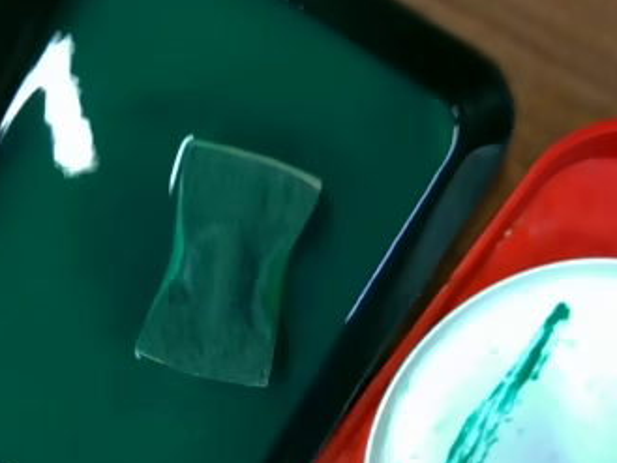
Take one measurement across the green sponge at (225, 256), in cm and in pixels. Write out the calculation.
Physical size ≈ 8.8 cm
Edge pixels: (194, 373), (253, 154)
Size in pixels = √((253 - 194)² + (373 - 154)²) = 227 px
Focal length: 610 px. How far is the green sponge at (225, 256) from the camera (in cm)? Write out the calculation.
Distance from the camera = focal length × physical size / size in pixels = 610 × 8.8 / 227 = 23.6 cm
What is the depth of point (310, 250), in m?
0.26
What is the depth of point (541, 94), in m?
0.25
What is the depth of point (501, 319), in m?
0.26
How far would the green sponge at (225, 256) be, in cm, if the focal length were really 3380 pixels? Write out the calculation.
Distance from the camera = focal length × physical size / size in pixels = 3380 × 8.8 / 227 = 131.0 cm
